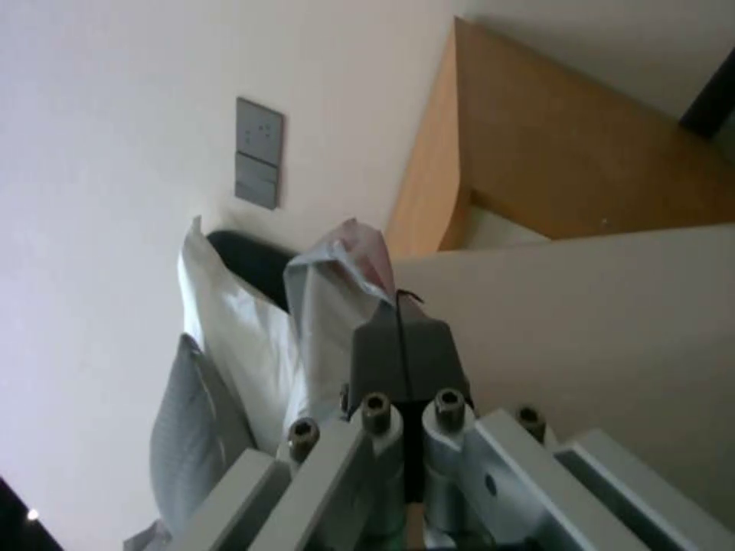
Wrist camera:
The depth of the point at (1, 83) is 71.2 centimeters.
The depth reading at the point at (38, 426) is 156.3 centimeters.
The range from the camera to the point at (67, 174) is 80.9 centimeters.
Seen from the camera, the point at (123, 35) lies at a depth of 63.5 centimeters.
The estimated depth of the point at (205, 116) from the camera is 69.8 centimeters.
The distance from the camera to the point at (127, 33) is 63.3 centimeters.
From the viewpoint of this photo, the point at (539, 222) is 32.7 centimeters away.
